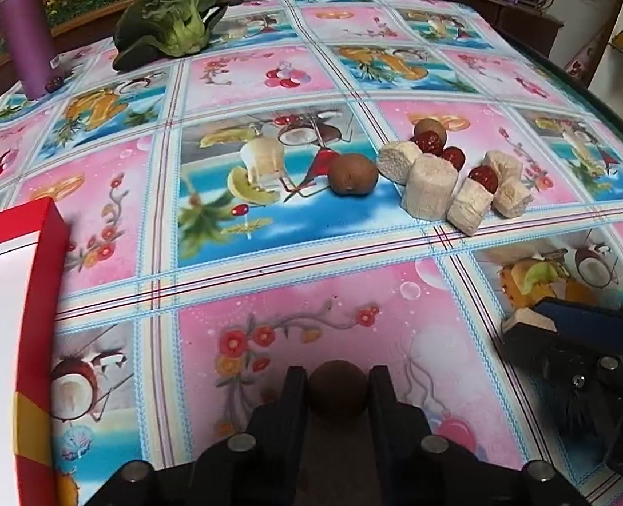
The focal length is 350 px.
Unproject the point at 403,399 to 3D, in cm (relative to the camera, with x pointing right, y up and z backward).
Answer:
(3.3, -5.4, -11.8)

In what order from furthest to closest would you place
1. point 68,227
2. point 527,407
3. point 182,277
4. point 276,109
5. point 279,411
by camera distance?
point 276,109 > point 68,227 > point 182,277 > point 527,407 > point 279,411

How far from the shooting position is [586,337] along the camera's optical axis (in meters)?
0.109

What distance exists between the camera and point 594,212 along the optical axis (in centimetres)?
18.9

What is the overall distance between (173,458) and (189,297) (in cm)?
6.8

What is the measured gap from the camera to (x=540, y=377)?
0.120 meters

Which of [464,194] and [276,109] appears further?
[276,109]

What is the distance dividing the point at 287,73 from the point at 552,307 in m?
0.268

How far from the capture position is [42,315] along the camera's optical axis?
123 mm

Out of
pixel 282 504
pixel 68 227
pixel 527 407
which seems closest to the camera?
pixel 282 504

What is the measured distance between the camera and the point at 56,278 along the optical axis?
0.145 meters

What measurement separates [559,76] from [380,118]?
36.9 centimetres

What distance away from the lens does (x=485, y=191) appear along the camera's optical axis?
0.157 meters

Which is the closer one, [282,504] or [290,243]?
[282,504]

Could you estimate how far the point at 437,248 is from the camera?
0.163 meters

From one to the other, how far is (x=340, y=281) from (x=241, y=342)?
0.161ft

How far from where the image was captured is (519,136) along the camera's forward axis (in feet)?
0.783

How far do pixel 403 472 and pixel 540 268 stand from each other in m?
0.143

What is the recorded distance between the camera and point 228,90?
0.857 feet

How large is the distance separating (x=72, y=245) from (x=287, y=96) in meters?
0.182

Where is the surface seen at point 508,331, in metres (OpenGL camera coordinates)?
(0.076, -0.029, -0.119)

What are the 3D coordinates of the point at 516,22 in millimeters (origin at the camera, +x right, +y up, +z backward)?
(787, 962, -1011)

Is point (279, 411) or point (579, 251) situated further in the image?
point (579, 251)
